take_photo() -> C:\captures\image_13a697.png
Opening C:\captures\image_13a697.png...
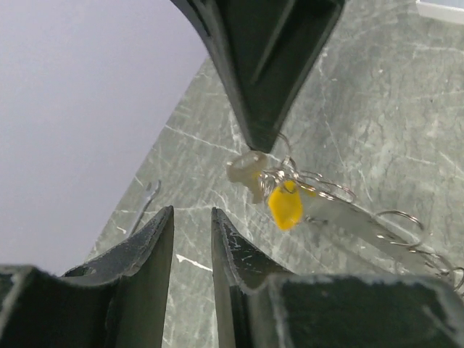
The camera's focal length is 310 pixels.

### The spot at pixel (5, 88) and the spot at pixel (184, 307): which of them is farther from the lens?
the spot at pixel (5, 88)

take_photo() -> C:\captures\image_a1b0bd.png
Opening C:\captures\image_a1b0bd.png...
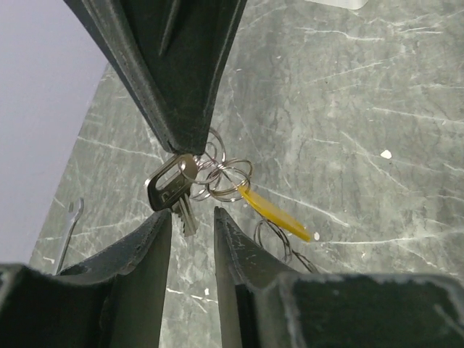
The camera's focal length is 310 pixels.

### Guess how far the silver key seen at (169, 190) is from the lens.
125 mm

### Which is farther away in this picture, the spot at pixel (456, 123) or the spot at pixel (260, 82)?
the spot at pixel (260, 82)

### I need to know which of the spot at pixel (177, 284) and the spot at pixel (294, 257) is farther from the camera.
the spot at pixel (177, 284)

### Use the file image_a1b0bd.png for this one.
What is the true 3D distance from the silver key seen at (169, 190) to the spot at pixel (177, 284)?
298 mm

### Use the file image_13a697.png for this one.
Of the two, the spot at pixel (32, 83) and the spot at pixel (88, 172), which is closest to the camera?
the spot at pixel (32, 83)

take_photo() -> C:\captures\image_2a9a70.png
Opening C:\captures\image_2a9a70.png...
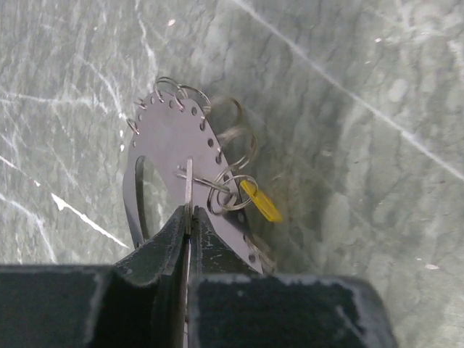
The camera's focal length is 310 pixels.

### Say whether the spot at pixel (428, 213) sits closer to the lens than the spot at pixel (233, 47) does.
yes

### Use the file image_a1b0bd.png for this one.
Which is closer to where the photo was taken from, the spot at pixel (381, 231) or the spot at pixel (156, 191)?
the spot at pixel (156, 191)

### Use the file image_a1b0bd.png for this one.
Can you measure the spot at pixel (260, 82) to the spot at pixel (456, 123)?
241 mm

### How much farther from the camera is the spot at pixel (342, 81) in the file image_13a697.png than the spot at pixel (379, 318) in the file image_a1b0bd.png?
456 mm

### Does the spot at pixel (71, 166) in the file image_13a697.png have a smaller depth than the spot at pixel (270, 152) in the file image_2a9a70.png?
no

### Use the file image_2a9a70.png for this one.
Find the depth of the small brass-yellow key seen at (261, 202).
162 mm

